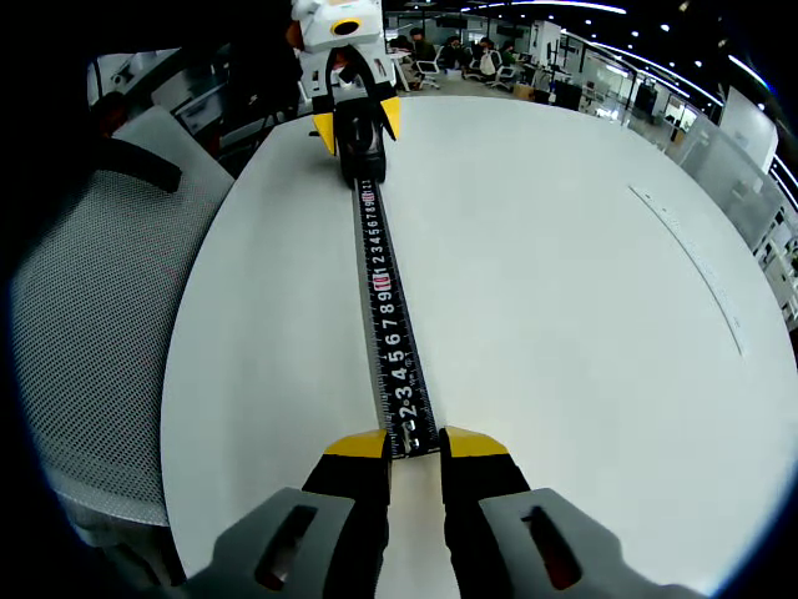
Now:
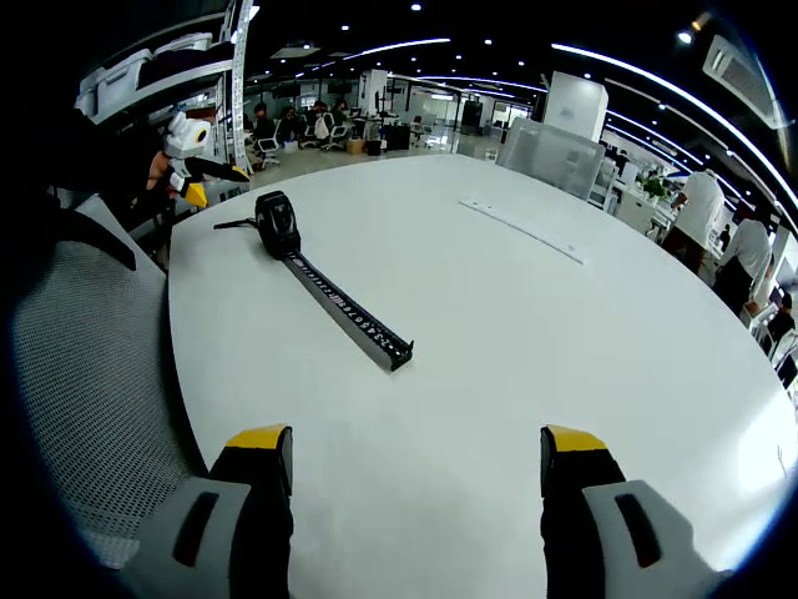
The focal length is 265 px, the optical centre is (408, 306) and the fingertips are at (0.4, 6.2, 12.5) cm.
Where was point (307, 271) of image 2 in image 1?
[372, 215]
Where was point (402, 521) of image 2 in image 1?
out of view
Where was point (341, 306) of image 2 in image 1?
[377, 290]
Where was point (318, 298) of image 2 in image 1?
[359, 261]
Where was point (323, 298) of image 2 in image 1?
[362, 266]
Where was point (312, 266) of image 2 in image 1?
[383, 209]
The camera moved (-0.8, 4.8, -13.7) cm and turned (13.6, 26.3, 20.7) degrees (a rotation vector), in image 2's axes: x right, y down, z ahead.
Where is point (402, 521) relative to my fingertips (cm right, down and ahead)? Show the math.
Same point in image 1: out of view, so can't triangulate
Estimated depth: about 13.7 cm
Right of the camera: about -0.4 cm
Down from the camera: about 14.6 cm
Offset = (right, down, depth) - fingertips = (-0.4, 14.6, 13.7) - (0.4, 6.2, 12.5) = (-0.8, 8.4, 1.2) cm
If I closed now, would that point be between the fingertips? no
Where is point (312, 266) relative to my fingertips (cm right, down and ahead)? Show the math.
Same point in image 1: (383, 209)
Lens distortion: small
Corrected for the turn = (383, 209) rotated by (-13.6, -26.3, -20.7) degrees = (224, 305)
Shift in x = 224 - 312 = -88 px
Pixels from centre = 224 - 408 = -184 px
Depth = (focal length * move right - pixels from centre * move ahead) / shift = (265 * (-0.8) - (-184) * (-13.7)) / (-88) = (-212 - 2520.8) / (-88) = -2732.8 / (-88) = 31.1 cm
Right of the camera: about -11.8 cm
Down from the camera: about -5.0 cm
Offset = (right, down, depth) - fingertips = (-11.8, -5.0, 31.1) - (0.4, 6.2, 12.5) = (-12.2, -11.2, 18.6) cm
If I closed now, would that point be between the fingertips? no
